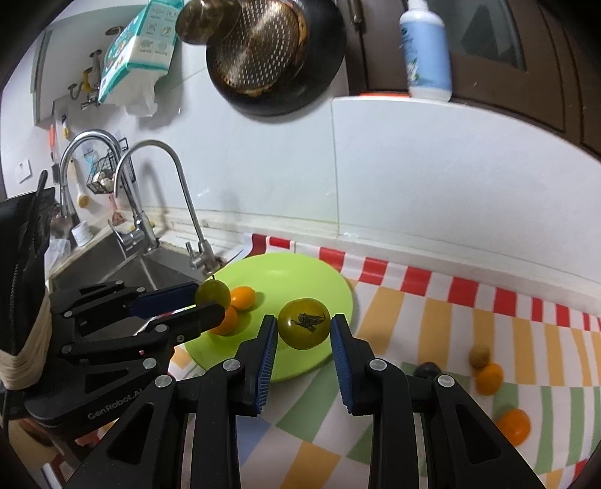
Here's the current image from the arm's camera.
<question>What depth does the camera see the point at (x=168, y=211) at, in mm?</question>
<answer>557</answer>
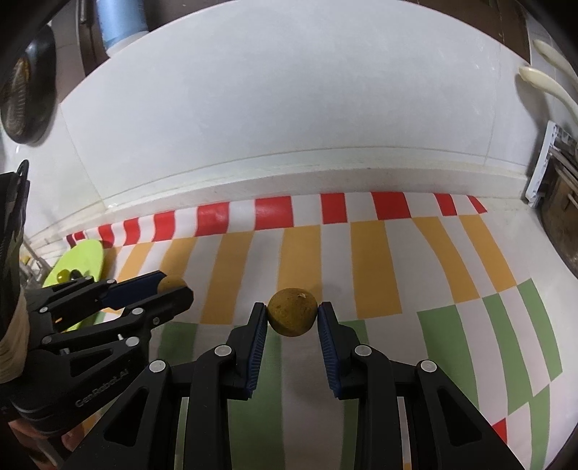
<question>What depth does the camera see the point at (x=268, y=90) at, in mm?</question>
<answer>175</answer>
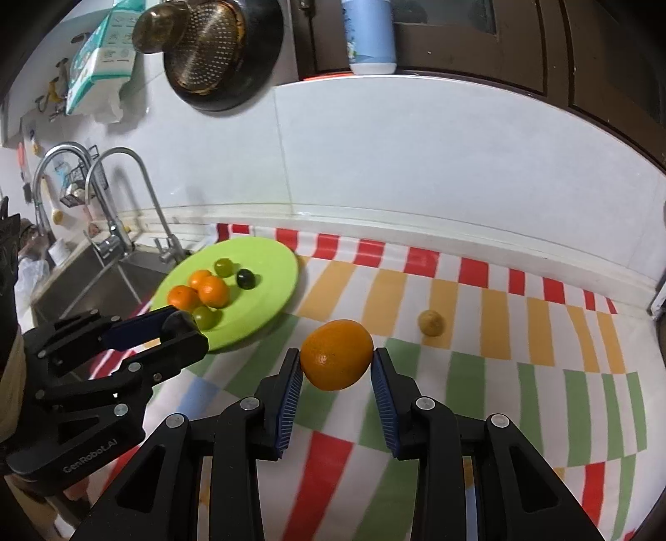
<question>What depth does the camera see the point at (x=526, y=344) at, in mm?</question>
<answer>224</answer>
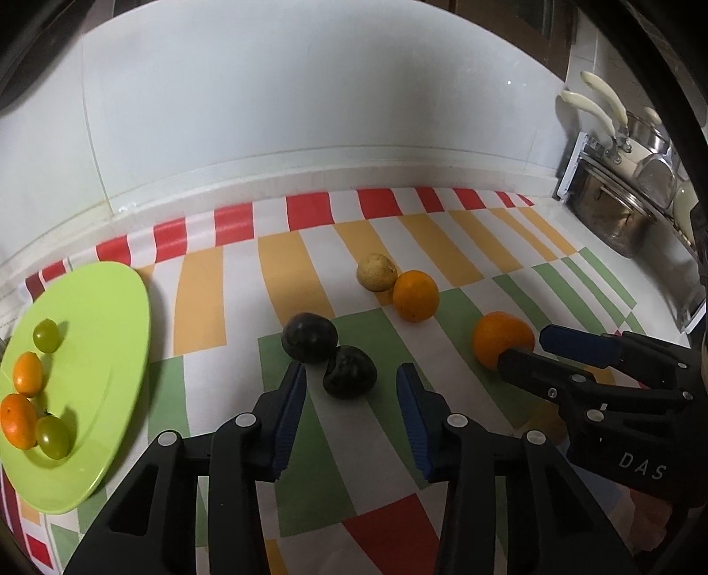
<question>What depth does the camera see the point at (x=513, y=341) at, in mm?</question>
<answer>132</answer>
